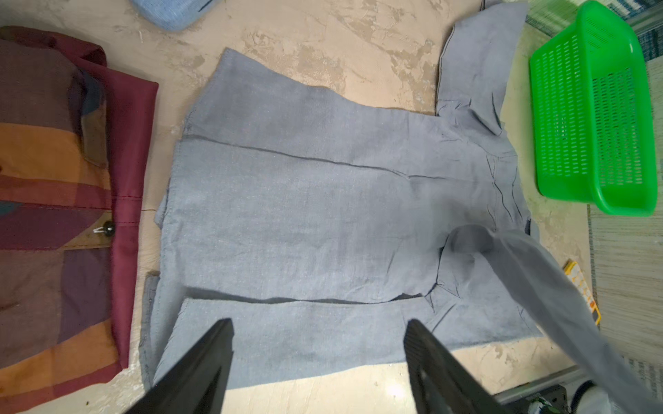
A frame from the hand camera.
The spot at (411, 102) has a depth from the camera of 0.378 m.
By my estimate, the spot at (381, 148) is 0.336 m from the camera.
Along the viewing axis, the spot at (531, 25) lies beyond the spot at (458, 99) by 0.127 m.
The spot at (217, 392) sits 0.081 m from the camera.
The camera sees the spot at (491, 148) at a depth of 0.441 m.
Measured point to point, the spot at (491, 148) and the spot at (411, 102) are 0.197 m apart.
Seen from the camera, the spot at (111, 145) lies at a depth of 0.206 m.
